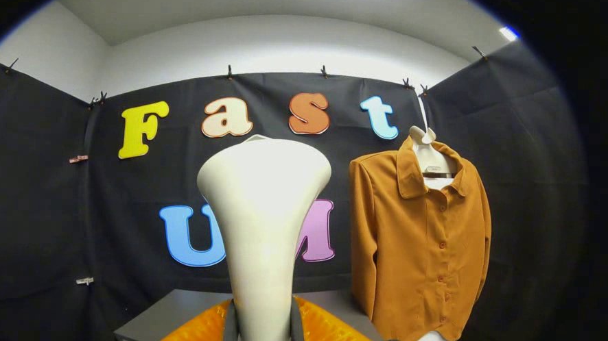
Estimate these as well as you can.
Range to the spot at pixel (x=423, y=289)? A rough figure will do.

0.40 metres.

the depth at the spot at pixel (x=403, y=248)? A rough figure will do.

0.43 metres.

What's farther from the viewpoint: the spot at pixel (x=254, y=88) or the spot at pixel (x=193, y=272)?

The spot at pixel (x=254, y=88).

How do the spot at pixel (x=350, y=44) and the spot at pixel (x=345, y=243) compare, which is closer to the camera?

The spot at pixel (x=345, y=243).

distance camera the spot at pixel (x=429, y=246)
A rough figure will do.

0.44 metres.

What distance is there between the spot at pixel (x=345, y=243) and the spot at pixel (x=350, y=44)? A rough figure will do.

1.52 metres.

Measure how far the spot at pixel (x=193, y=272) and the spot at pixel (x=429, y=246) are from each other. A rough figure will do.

0.94 metres.

